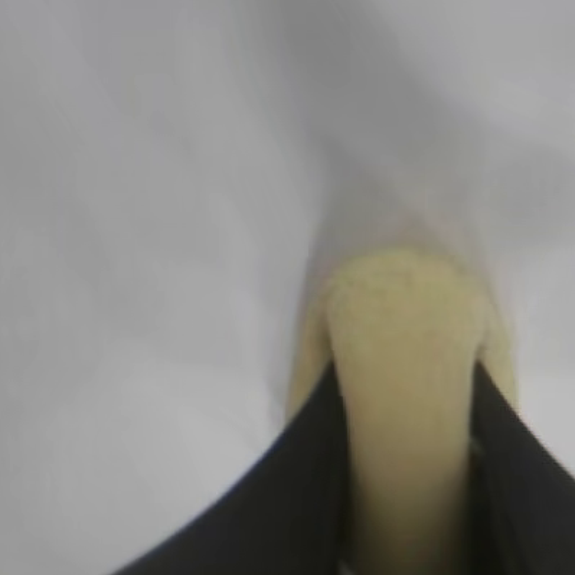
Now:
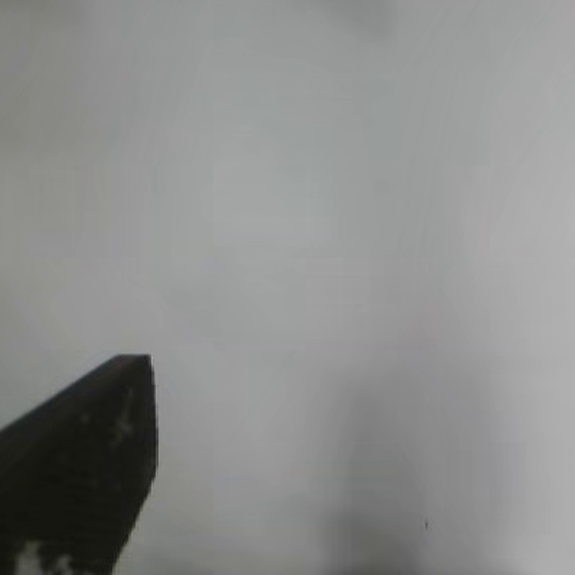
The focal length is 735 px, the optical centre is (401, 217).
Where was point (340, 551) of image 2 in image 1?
out of view
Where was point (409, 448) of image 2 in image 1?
out of view
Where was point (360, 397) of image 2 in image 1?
out of view
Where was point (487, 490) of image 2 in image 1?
out of view
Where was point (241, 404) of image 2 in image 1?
out of view
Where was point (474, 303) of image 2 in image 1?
out of view
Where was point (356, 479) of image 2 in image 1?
out of view
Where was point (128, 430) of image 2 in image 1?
on the gripper
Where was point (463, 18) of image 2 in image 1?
out of view
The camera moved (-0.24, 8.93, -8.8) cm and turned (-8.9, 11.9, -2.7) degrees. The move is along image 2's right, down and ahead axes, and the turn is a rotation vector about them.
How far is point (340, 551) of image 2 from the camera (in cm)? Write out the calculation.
In image 1: out of view, so can't triangulate
Depth by eye ≈ 34.2 cm
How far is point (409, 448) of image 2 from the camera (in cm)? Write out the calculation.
In image 1: out of view, so can't triangulate
Depth by eye ≈ 31.8 cm
